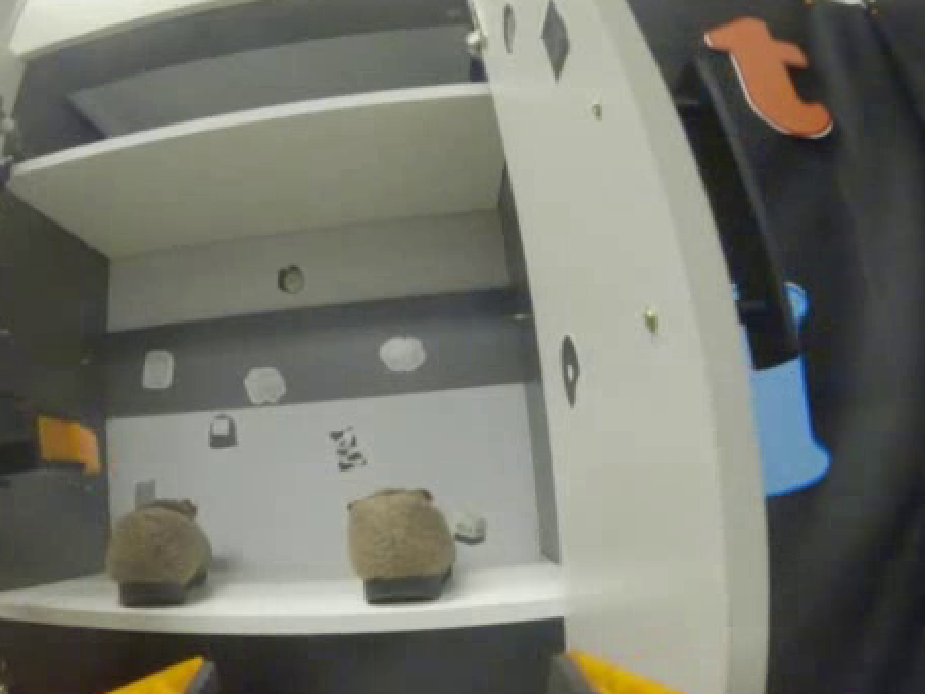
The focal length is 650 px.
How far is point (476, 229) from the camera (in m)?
0.747
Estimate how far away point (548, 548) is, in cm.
62.8
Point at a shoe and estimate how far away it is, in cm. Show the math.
Location: (397, 521)
Edges: (349, 548), (453, 542)
Size in pixels = sqrt((453 - 349)**2 + (548 - 542)**2) = 104 px
Real size ~ 7.6 cm
Depth = focal length * real size / size in pixels = 650 * 7.6 / 104 = 47.5 cm
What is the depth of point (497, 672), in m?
0.651
